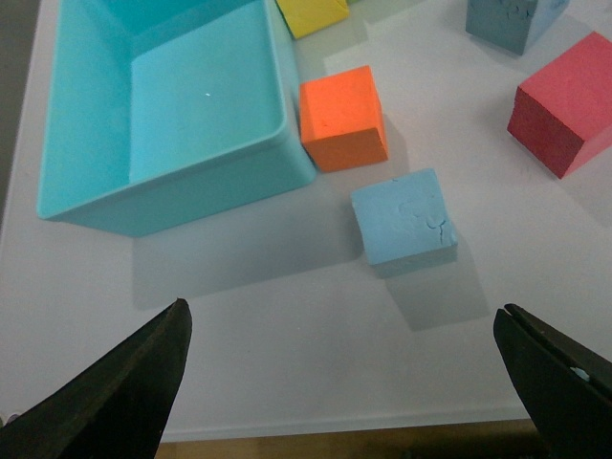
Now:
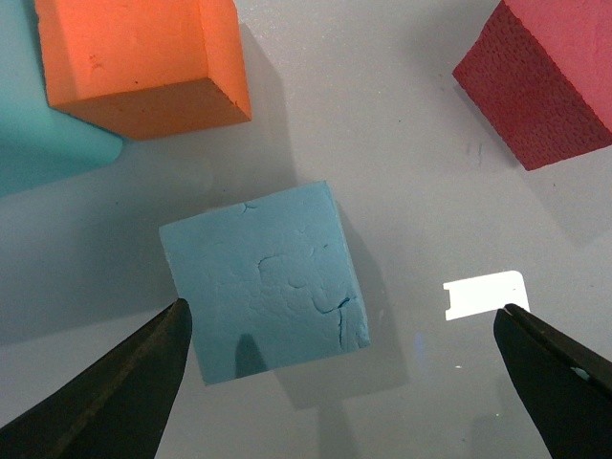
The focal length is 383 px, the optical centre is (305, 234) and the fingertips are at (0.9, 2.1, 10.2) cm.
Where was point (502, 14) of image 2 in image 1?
[519, 92]
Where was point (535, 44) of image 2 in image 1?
[537, 103]
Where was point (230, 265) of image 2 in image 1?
[384, 207]
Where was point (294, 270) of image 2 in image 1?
[416, 208]
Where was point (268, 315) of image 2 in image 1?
[403, 230]
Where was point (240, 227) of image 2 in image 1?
[389, 189]
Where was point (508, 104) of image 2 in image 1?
[537, 138]
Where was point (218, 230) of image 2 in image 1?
[378, 191]
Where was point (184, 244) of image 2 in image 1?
[361, 199]
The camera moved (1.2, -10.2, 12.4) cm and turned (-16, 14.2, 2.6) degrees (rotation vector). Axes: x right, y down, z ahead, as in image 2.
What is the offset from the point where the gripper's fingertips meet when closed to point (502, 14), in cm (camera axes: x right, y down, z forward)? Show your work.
Same point in image 1: (519, 92)
Lens distortion: small
Corrected for the turn = (519, 92) rotated by (16, -14.2, -2.6) degrees = (420, -32)
Shift in x = 420 - 502 = -82 px
Pixels from centre = 420 - 305 = 115 px
Depth = (focal length × move right - pixels from centre × move ahead) / shift = (383 × 1.2 - 115 × 12.4) / (-82) = (459.6 - 1426) / (-82) = -966.4 / (-82) = 11.8 cm
Right of the camera = (x - centre x) × depth / focal length = (502 - 305) × 11.8 / 383 = 6.1 cm
Down from the camera = (y - centre y) × depth / focal length = (14 - 234) × 11.8 / 383 = -6.8 cm
From the fingertips = (right, down, depth) - fingertips = (6.1, -6.8, 11.8) - (0.9, 2.1, 10.2) = (5.2, -8.9, 1.6) cm
Would closing now pinch that exact spot? no
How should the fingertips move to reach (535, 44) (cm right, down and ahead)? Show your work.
Same point in image 1: (537, 103)
Lens distortion: small
Corrected for the turn = (537, 103) rotated by (16, -14.2, -2.6) degrees = (436, -18)
Shift in x = 436 - 535 = -99 px
Pixels from centre = 436 - 305 = 131 px
Depth = (focal length × move right - pixels from centre × move ahead) / shift = (383 × 1.2 - 131 × 12.4) / (-99) = (459.6 - 1624.4) / (-99) = -1164.8 / (-99) = 11.8 cm
Right of the camera = (x - centre x) × depth / focal length = (535 - 305) × 11.8 / 383 = 7.1 cm
Down from the camera = (y - centre y) × depth / focal length = (44 - 234) × 11.8 / 383 = -5.9 cm
From the fingertips = (right, down, depth) - fingertips = (7.1, -5.9, 11.8) - (0.9, 2.1, 10.2) = (6.2, -8.0, 1.6) cm
Would closing now pinch that exact spot? no
